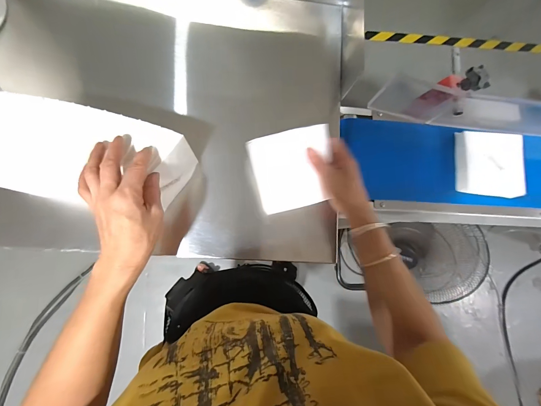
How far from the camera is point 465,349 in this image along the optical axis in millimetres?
1386

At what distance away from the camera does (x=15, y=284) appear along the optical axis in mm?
1209

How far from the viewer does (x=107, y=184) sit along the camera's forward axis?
11.92 inches

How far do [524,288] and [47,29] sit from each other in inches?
85.00

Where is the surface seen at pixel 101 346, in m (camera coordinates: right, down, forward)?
(-0.181, 0.154, 0.296)

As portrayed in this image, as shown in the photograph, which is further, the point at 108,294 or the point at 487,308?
the point at 487,308

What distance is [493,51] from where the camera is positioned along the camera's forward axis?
5.273 ft

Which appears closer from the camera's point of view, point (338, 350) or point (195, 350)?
point (338, 350)

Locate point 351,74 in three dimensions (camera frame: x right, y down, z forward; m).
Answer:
(0.150, -0.237, 0.509)

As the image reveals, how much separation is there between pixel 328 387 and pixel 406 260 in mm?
965

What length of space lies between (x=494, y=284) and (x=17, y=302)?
228.8 cm

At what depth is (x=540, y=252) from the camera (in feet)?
4.83

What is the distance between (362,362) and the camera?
0.695 feet

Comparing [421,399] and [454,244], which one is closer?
[421,399]

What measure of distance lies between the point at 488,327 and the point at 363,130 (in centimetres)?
148.6

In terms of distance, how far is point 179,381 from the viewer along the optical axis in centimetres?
22.4

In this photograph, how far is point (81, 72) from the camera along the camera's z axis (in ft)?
2.23

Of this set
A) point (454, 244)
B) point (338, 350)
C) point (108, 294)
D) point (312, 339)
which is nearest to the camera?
point (338, 350)

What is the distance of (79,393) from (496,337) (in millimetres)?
1834

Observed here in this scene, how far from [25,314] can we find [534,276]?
250.2 centimetres

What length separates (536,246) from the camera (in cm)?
146.6

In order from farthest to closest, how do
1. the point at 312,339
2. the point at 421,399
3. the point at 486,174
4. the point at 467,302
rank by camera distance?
the point at 467,302, the point at 486,174, the point at 312,339, the point at 421,399

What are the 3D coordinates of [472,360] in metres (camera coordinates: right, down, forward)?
(1.007, 0.785, 1.376)
